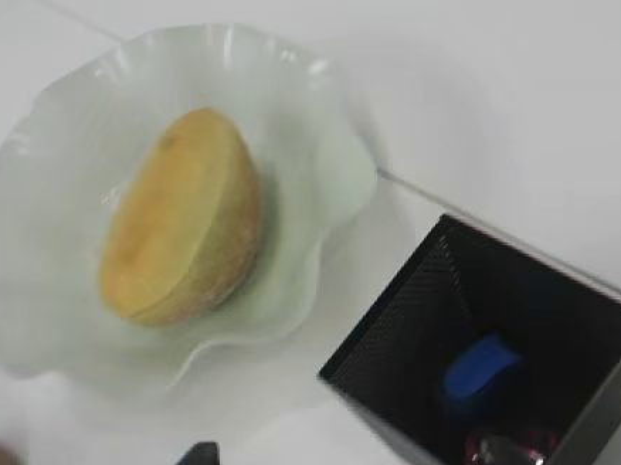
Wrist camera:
**How much distance lies between the pale green plate at pixel (48, 306) and the golden-brown bread at pixel (185, 219), point to point? Use a full sentence.**
In the real scene, the pale green plate at pixel (48, 306) and the golden-brown bread at pixel (185, 219) are separated by 10.1 cm, point to point.

**need width of the golden-brown bread at pixel (185, 219)
Use a full sentence.**
To grasp the golden-brown bread at pixel (185, 219), the gripper must open about 7.0 cm.

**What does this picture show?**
A wavy-edged dish holding a yellowish-brown, potato-like piece of food sits on a white surface beside a dark open container with a few small items inside.

**The golden-brown bread at pixel (185, 219) — real length? Use a full sentence.**
The length of the golden-brown bread at pixel (185, 219) is about 10.9 cm.

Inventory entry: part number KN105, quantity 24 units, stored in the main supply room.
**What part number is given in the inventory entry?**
The part number is KN105.

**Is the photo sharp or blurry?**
Somewhat blurry

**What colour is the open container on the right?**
Black

